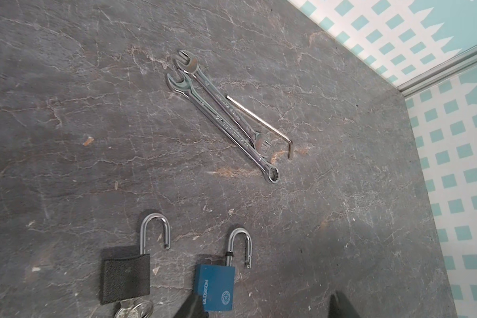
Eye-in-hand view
blue padlock (x, y)	(214, 287)
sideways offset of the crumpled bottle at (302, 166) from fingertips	Not found.
side offset from the fingertips to the hex key at (259, 119)	Left 0.2 cm.
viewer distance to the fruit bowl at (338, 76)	Not in the image.
tool tip to the black padlock at (126, 275)	14.3 cm.
